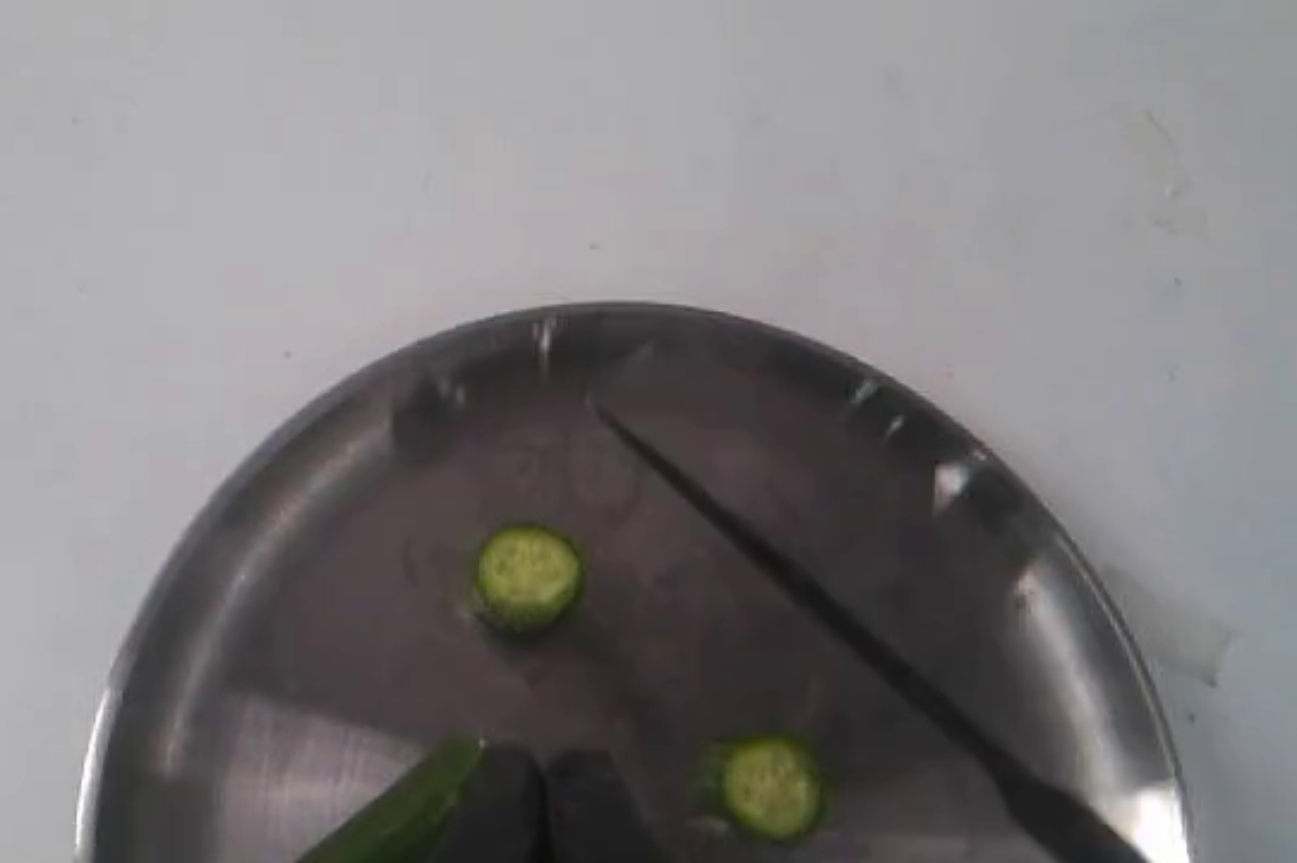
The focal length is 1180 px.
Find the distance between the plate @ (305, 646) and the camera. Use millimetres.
283 mm
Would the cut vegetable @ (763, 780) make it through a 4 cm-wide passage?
Yes
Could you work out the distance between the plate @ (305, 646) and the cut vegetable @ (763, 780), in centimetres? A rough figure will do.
11 cm
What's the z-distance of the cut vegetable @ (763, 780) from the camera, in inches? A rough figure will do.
11 in
